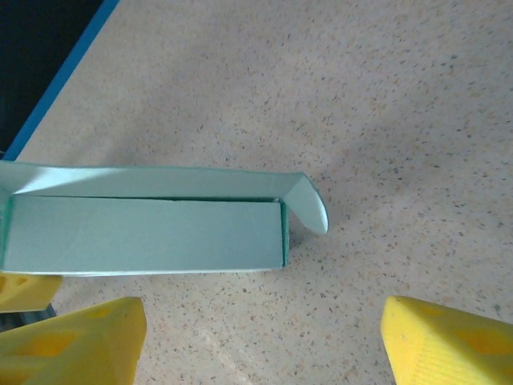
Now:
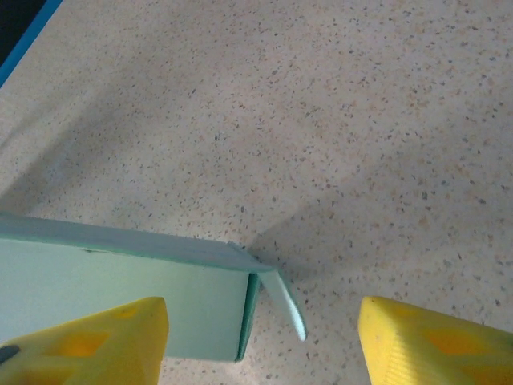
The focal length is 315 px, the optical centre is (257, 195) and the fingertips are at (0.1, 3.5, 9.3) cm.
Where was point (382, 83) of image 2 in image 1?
[350, 97]
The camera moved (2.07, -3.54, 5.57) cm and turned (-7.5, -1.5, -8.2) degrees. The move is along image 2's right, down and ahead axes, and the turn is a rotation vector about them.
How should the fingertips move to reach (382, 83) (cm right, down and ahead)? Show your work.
Same point in image 1: (350, 97)
Lens distortion: small
Corrected for the turn = (350, 97) rotated by (7.5, 1.5, 8.2) degrees = (381, 65)
Shift in y = 65 - 83 = -18 px
Pixels from centre = 65 - 195 = -130 px
Depth = (focal length * move down - pixels from centre * move ahead) / shift = (315 * (-3.54) - (-130) * 5.57) / (-18) = (-1115.1 - (-724.1)) / (-18) = -391 / (-18) = 21.7 cm
Right of the camera = (x - centre x) * depth / focal length = (382 - 257) * 21.7 / 315 = 8.6 cm
Down from the camera = (y - centre y) * depth / focal length = (83 - 195) * 21.7 / 315 = -7.7 cm
From the fingertips = (right, down, depth) - fingertips = (8.6, -7.7, 21.7) - (0.1, 3.5, 9.3) = (8.5, -11.2, 12.4) cm
Would closing now pinch that exact spot? no
